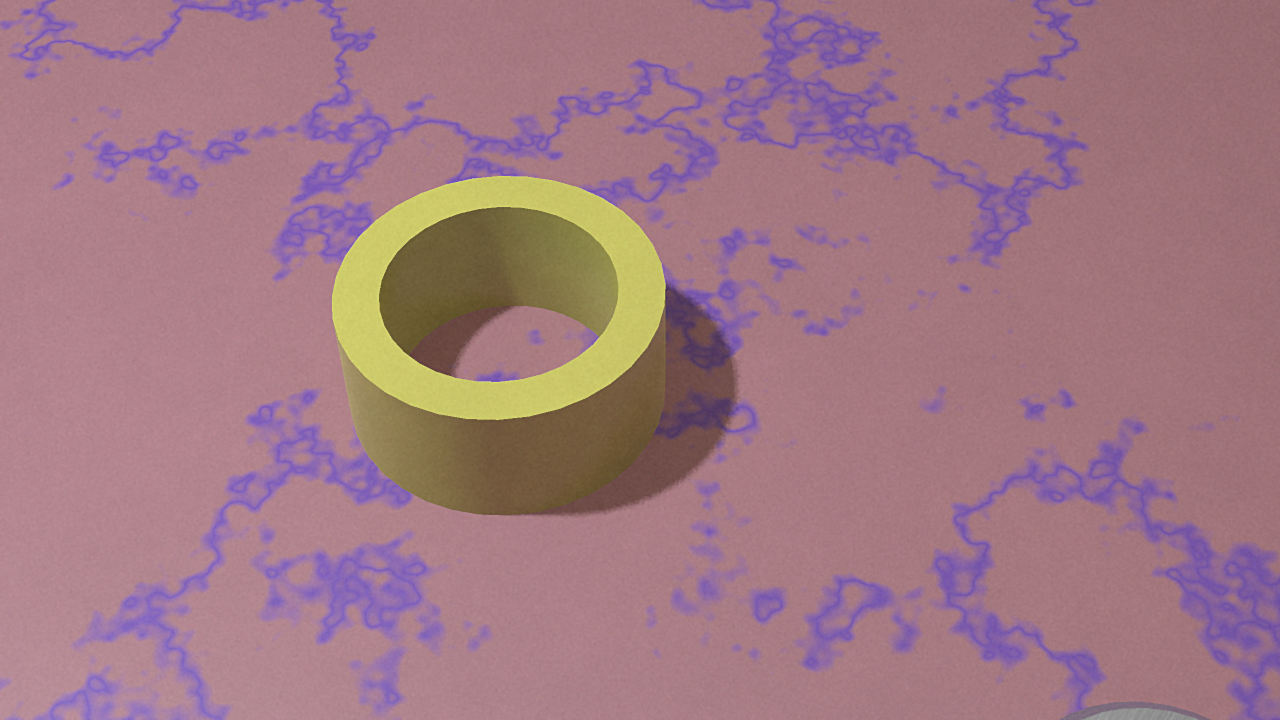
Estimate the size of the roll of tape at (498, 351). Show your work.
Real size ≈ 11.5 cm
Opposite edges: (498, 176), (498, 514)
Size in pixels = 514 − 176 = 338 px
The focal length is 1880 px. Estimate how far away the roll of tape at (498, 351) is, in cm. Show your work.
Depth = focal length × real size ÷ size in pixels = 1880 × 11.5 ÷ 338 = 64.0 cm
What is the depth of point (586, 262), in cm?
62.4
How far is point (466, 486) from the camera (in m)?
0.587
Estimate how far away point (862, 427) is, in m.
0.619
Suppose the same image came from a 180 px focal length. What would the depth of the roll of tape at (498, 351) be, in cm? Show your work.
Depth = focal length × real size ÷ size in pixels = 180 × 11.5 ÷ 338 = 6.1 cm
